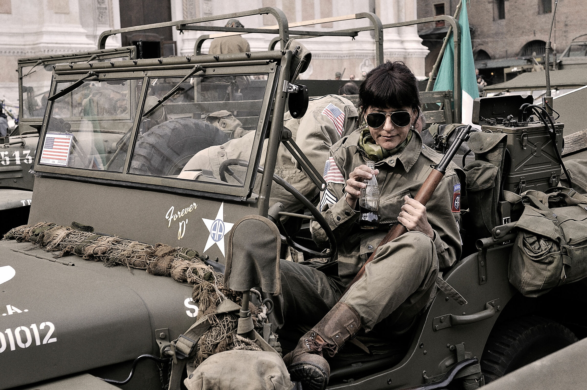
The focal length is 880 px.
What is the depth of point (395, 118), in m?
2.788
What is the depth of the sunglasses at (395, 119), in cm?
281.4
